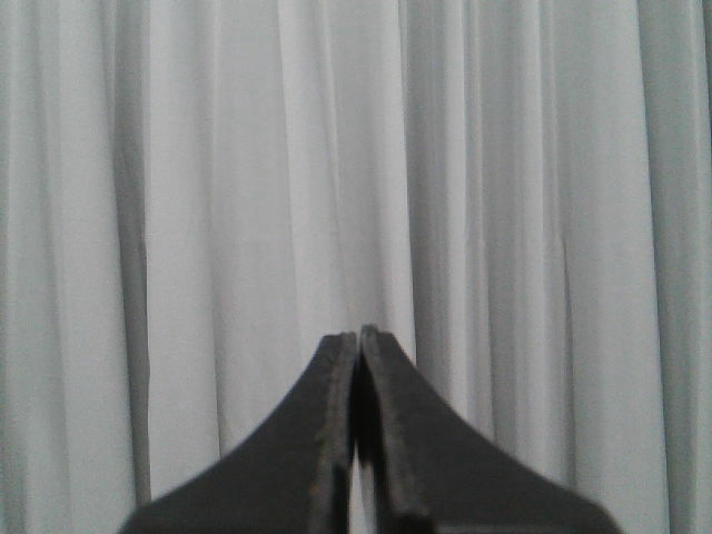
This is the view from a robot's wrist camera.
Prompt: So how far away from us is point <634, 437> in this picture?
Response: 697 millimeters

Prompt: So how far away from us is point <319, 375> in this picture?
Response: 100 millimeters

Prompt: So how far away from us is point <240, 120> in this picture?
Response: 686 millimeters

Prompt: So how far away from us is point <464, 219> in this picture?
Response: 701 millimeters

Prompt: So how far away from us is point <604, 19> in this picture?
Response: 720 millimeters

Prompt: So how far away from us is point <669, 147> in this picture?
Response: 741 millimeters

